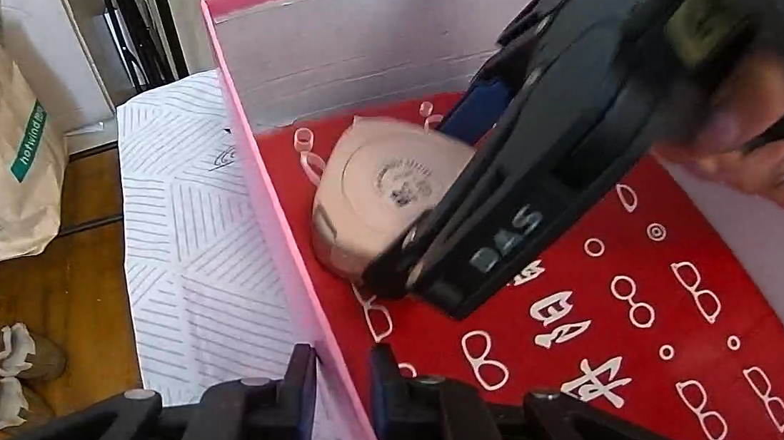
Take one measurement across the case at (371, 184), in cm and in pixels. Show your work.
Actual size ≈ 7.2 cm
Endpoints: (314, 245), (427, 126)
Size in the image = sqrt((427 - 314)^2 + (245 - 126)^2) = 164 px
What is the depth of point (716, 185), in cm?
21.5
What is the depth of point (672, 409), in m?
0.185
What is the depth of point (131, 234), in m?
0.270
